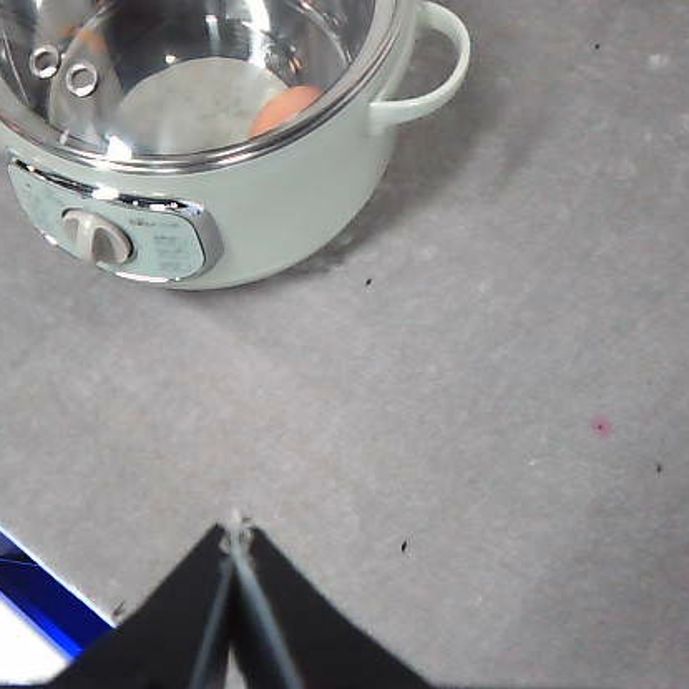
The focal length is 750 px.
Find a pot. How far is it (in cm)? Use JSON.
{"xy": [264, 145], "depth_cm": 35.1}
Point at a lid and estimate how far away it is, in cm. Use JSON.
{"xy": [120, 83], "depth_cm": 50.0}
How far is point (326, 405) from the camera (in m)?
0.445
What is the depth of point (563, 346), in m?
0.445
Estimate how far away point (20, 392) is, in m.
0.462
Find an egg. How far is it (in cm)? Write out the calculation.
Location: (289, 98)
Edge pixels: (253, 124), (315, 87)
Size in pixels = sqrt((315 - 253)^2 + (124 - 87)^2) = 72 px
True size ≈ 4.2 cm
Depth = focal length * true size / size in pixels = 750 * 4.2 / 72 = 43.8 cm
